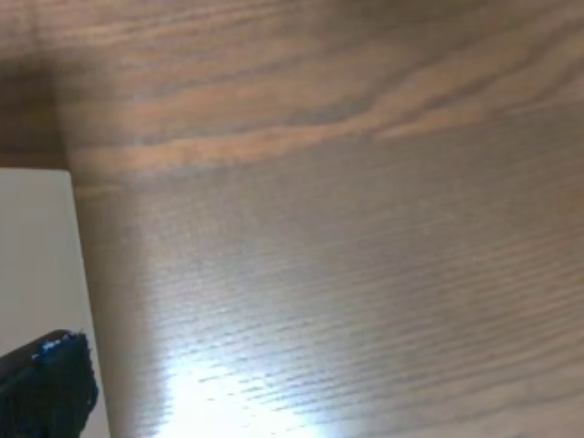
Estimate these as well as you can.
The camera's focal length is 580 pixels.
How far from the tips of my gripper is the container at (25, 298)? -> 197 millimetres
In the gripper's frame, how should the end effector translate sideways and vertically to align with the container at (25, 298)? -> left by 137 millimetres / down by 74 millimetres
